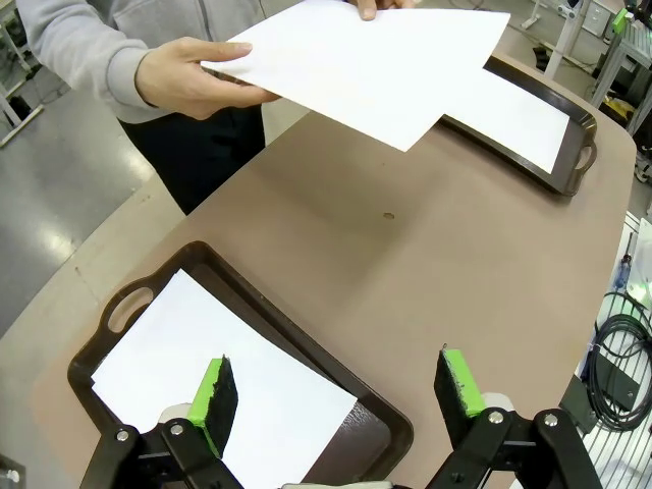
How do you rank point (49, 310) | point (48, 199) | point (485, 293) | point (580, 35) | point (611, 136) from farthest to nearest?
point (580, 35) → point (48, 199) → point (49, 310) → point (611, 136) → point (485, 293)

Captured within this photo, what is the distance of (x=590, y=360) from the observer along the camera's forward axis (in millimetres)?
536

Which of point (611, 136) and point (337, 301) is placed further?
point (611, 136)

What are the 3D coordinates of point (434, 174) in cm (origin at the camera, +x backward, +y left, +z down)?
(-56.8, -17.7, -11.8)

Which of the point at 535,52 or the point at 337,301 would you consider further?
the point at 535,52

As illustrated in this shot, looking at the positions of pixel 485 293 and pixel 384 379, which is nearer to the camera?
pixel 384 379

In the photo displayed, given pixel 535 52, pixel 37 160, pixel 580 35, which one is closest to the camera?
pixel 37 160

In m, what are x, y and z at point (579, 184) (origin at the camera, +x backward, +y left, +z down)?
(-0.522, -0.438, -0.108)

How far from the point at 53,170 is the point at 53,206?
0.996 ft

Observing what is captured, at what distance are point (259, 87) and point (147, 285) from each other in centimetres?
31.9

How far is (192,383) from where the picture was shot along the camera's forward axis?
0.42 meters

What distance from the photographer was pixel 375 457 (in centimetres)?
38.0

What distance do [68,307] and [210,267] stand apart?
1391 mm

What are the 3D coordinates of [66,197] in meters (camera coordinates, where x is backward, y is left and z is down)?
(-1.695, 1.442, -0.283)

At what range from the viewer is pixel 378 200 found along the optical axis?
1.799 ft

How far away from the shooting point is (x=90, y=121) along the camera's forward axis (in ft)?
6.47

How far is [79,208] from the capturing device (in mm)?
1651

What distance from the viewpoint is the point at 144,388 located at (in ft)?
1.38

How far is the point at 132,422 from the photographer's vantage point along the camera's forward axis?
1.308 feet

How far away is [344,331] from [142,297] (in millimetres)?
286

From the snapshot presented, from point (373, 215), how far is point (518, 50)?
8.472 feet

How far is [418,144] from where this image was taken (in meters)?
0.60

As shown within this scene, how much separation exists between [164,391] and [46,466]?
140.5 centimetres
